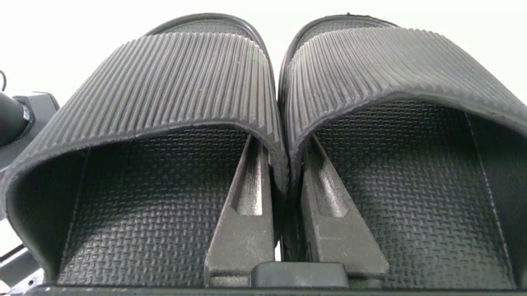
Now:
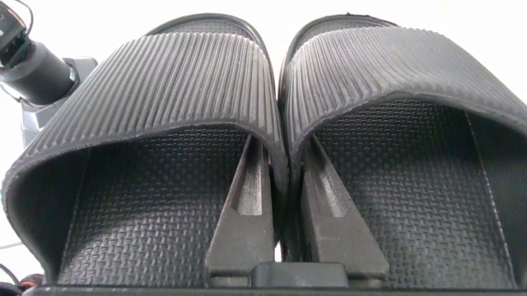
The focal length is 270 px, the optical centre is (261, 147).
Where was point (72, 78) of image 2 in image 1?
[26, 116]
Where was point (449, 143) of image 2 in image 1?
moved
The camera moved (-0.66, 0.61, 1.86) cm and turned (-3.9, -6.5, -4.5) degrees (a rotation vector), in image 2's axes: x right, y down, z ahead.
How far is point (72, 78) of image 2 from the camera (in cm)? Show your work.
Same point in image 1: (26, 116)
Lens distortion: small
With the camera's turn undone = (26, 116) rotated by (3.9, 6.5, 4.5) degrees = (76, 85)
Parallax in y = 85 - 78 = 7 px, too small to triangulate
Depth by eye ≈ 42.7 cm
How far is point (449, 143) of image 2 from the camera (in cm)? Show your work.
Same point in image 1: it moved, so can't triangulate
Depth by eye ≈ 12.0 cm
